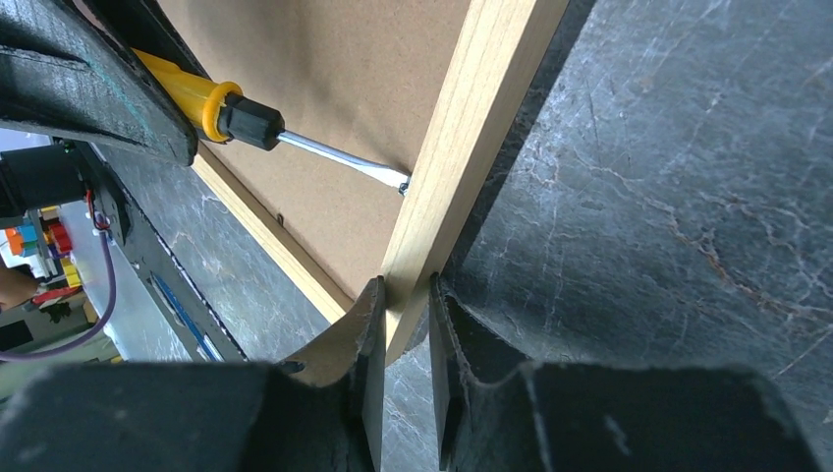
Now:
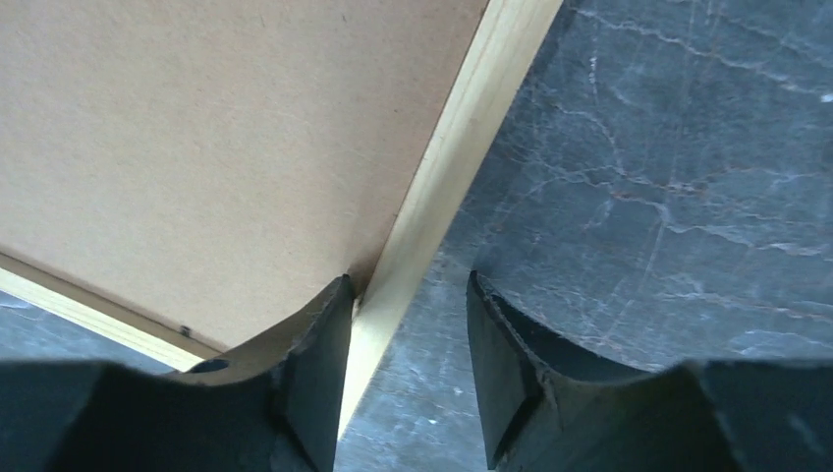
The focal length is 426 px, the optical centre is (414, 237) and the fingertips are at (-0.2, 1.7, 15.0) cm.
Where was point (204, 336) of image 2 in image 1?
[291, 226]
